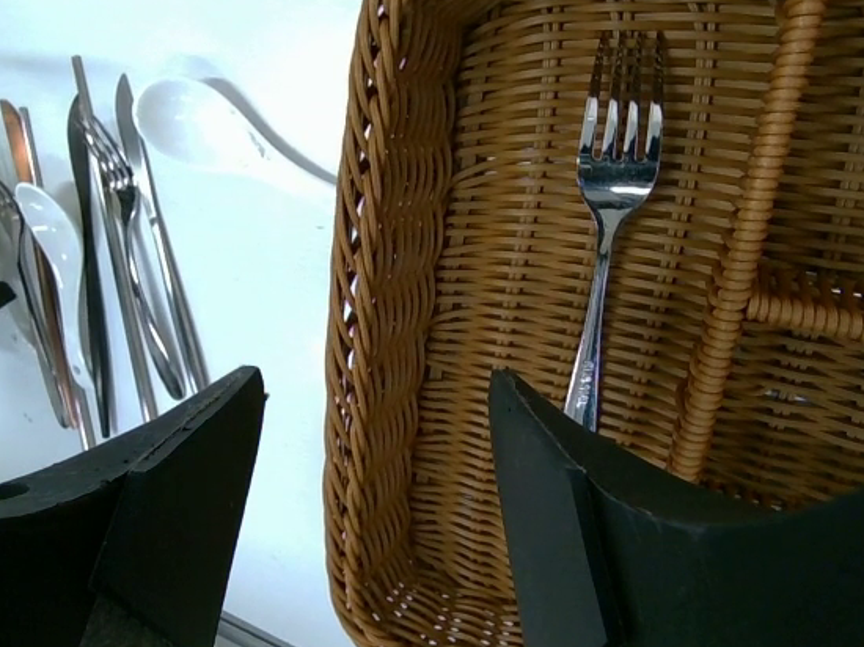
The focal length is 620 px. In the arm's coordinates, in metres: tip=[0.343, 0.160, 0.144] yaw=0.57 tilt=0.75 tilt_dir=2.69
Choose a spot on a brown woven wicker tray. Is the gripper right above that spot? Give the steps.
Brown woven wicker tray: at (706, 346)
Spot straight below the gripper: (512, 284)
Gap right in the picture ~ 0.073 m
Gap up in the picture ~ -0.001 m
Picture right, in the arm's axes = (cos(yaw), sin(yaw)) = (cos(0.57), sin(0.57)) = (0.842, 0.540)
Picture up, in the arm's axes = (-sin(yaw), cos(yaw)) = (-0.540, 0.842)
Move = gap right * picture right + gap up * picture up = 0.073 * (0.842, 0.540) + (-0.001) * (-0.540, 0.842) = (0.062, 0.039) m
Goal = tip + move = (0.343, 0.160) + (0.062, 0.039) = (0.405, 0.199) m
Distance to move = sqrt(0.062**2 + 0.039**2) = 0.073 m
Lined up (within 0.02 m)? 0.073 >= 0.02, so no
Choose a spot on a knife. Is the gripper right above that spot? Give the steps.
Knife: at (134, 145)
Spot straight below the gripper: (512, 284)
Gap right in the picture ~ -0.212 m
Gap up in the picture ~ 0.054 m
Picture right, in the arm's axes = (cos(yaw), sin(yaw)) = (cos(0.57), sin(0.57)) = (0.842, 0.540)
Picture up, in the arm's axes = (-sin(yaw), cos(yaw)) = (-0.540, 0.842)
Move = gap right * picture right + gap up * picture up = -0.212 * (0.842, 0.540) + 0.054 * (-0.540, 0.842) = (-0.208, -0.069) m
Goal = tip + move = (0.343, 0.160) + (-0.208, -0.069) = (0.135, 0.091) m
Distance to move = sqrt((-0.208)**2 + (-0.069)**2) = 0.219 m
Lined up (within 0.02 m)? 0.219 >= 0.02, so no
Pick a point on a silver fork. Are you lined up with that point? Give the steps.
Silver fork: at (615, 179)
Spot straight below the gripper: (512, 284)
Gap right in the picture ~ 0.037 m
Gap up in the picture ~ 0.044 m
Picture right, in the arm's axes = (cos(yaw), sin(yaw)) = (cos(0.57), sin(0.57)) = (0.842, 0.540)
Picture up, in the arm's axes = (-sin(yaw), cos(yaw)) = (-0.540, 0.842)
Move = gap right * picture right + gap up * picture up = 0.037 * (0.842, 0.540) + 0.044 * (-0.540, 0.842) = (0.007, 0.057) m
Goal = tip + move = (0.343, 0.160) + (0.007, 0.057) = (0.350, 0.217) m
Distance to move = sqrt(0.007**2 + 0.057**2) = 0.057 m
Lined up (within 0.02 m)? 0.057 >= 0.02, so no
